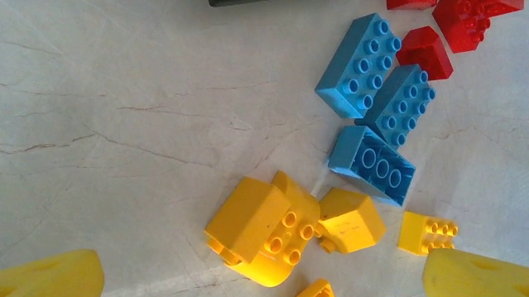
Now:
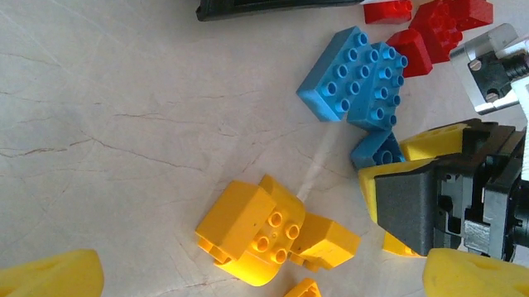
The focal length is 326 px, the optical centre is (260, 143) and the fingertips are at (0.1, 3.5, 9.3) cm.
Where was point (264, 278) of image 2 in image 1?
[276, 279]
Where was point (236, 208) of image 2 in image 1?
[248, 207]
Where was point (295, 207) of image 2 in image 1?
[309, 206]
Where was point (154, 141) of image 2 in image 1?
[162, 136]
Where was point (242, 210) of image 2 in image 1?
[255, 211]
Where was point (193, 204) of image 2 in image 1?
[203, 202]
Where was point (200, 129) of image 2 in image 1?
[211, 123]
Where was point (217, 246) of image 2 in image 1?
[228, 249]
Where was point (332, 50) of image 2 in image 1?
[351, 39]
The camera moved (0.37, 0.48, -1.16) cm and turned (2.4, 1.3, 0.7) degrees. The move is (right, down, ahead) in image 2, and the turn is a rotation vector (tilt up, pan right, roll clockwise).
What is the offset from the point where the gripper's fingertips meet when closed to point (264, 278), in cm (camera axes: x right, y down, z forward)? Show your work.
Match in image 1: (276, 279)
Lens distortion: small
Corrected for the turn = (276, 279) rotated by (-2.4, -1.3, -0.7) degrees = (271, 295)
Shift in y = 295 − 278 = 17 px
Pixels from centre = 295 − 143 = 152 px
Depth = (focal length × move down − pixels from centre × move ahead) ÷ shift = (326 × 0.48 − 152 × (-1.16)) ÷ 17 = (156.48 − (-176.32)) ÷ 17 = 332.8 ÷ 17 = 19.6 cm
Right of the camera = (x − centre x) × depth ÷ focal length = (264 − 260) × 19.6 ÷ 326 = 0.2 cm
Down from the camera = (y − centre y) × depth ÷ focal length = (278 − 143) × 19.6 ÷ 326 = 8.1 cm
Offset = (right, down, depth) − fingertips = (0.2, 8.1, 19.6) − (0.1, 3.5, 9.3) = (0.1, 4.6, 10.3) cm
Would the fingertips close on that exact spot? no
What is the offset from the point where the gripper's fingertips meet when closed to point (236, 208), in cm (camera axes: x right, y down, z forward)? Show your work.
Match in image 1: (248, 207)
Lens distortion: small
Corrected for the turn = (248, 207) rotated by (-2.4, -1.3, -0.7) degrees = (241, 222)
Shift in y = 222 − 208 = 14 px
Pixels from centre = 222 − 143 = 79 px
Depth = (focal length × move down − pixels from centre × move ahead) ÷ shift = (326 × 0.48 − 79 × (-1.16)) ÷ 14 = (156.48 − (-91.64)) ÷ 14 = 248.12 ÷ 14 = 17.7 cm
Right of the camera = (x − centre x) × depth ÷ focal length = (236 − 260) × 17.7 ÷ 326 = -1.3 cm
Down from the camera = (y − centre y) × depth ÷ focal length = (208 − 143) × 17.7 ÷ 326 = 3.5 cm
Offset = (right, down, depth) − fingertips = (-1.3, 3.5, 17.7) − (0.1, 3.5, 9.3) = (-1.4, 0.0, 8.4) cm
Would the fingertips close on that exact spot? no
